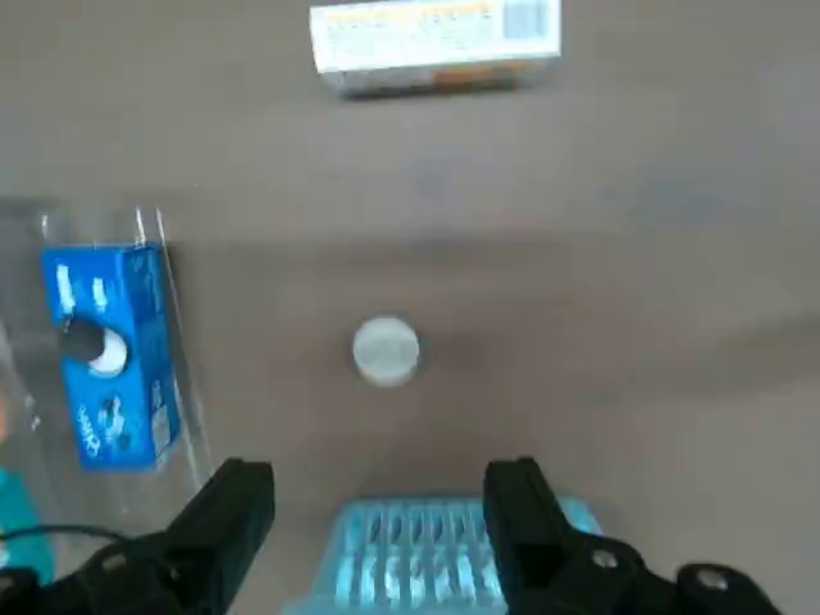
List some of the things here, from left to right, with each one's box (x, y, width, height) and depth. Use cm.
clear plastic container: [0, 202, 213, 332]; 43.0 cm
blue box: [41, 245, 138, 225]; 38.8 cm
teal plastic object: [284, 497, 317, 118]; 41.0 cm
white cardboard box: [310, 0, 251, 95]; 31.3 cm
white round cap: [352, 316, 68, 71]; 46.0 cm

